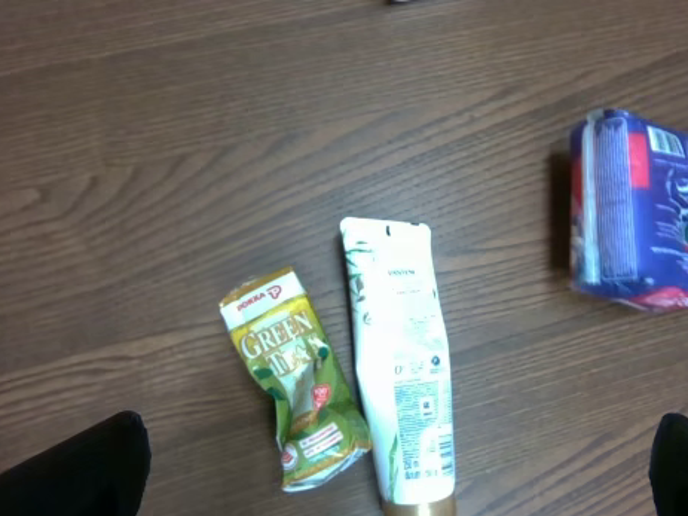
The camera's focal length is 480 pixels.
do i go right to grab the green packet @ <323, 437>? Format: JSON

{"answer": false}

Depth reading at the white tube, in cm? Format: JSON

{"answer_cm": 31.7}

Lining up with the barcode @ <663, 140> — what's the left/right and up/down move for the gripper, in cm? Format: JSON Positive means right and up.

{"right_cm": 18.6, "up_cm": 0.7}

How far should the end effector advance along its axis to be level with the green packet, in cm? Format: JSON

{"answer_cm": 13.8}

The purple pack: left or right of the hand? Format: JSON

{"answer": "right"}

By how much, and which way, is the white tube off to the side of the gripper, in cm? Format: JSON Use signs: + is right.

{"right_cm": 0.6}

